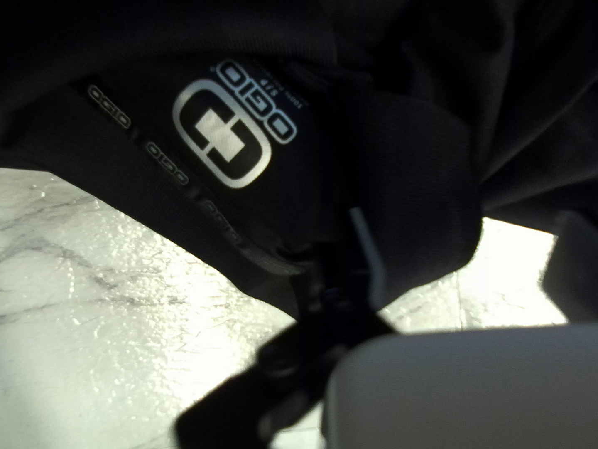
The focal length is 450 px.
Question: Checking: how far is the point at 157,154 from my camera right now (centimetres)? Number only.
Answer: 17.2

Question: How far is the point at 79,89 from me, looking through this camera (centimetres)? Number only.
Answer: 17.0

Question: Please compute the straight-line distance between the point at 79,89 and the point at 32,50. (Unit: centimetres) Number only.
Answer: 2.3

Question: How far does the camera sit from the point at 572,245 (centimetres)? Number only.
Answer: 14.2

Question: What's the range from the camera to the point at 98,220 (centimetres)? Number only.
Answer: 21.6

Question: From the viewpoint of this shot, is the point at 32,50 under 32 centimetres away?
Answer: yes

